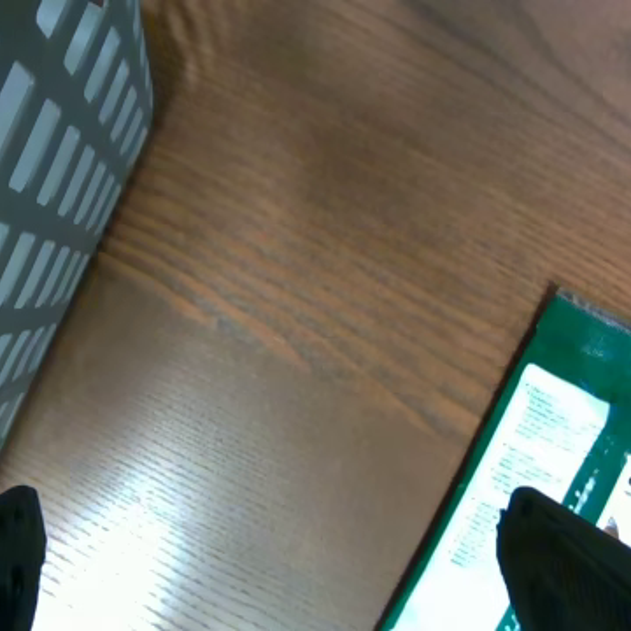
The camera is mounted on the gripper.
Would telling the robot to swing its gripper leftward in the camera frame send it away from it or toward it, with respect to the light green packet at x=623, y=428? Return JSON. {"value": "away from it"}
Drag the light green packet at x=623, y=428 horizontally toward the nearest side edge of the frame. Which of its sides is at the back, right or left? Return JSON. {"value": "left"}
